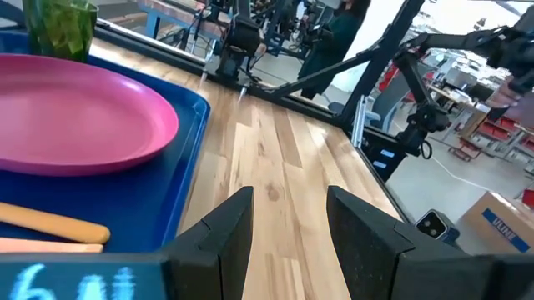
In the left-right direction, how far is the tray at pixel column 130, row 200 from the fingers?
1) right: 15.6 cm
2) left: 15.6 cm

2

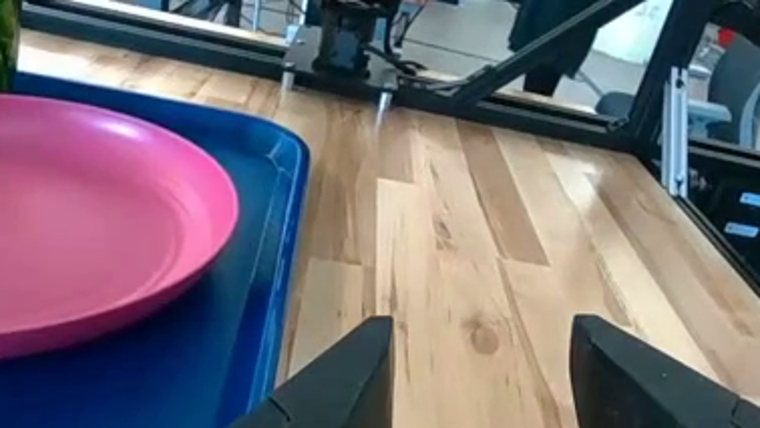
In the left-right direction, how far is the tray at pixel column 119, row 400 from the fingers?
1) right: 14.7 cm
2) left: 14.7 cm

2

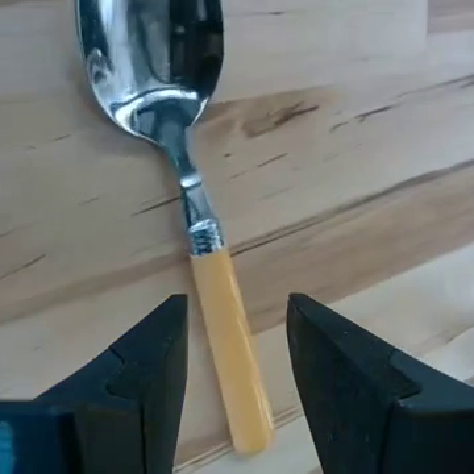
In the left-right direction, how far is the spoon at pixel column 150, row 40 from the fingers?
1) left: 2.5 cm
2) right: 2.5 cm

1

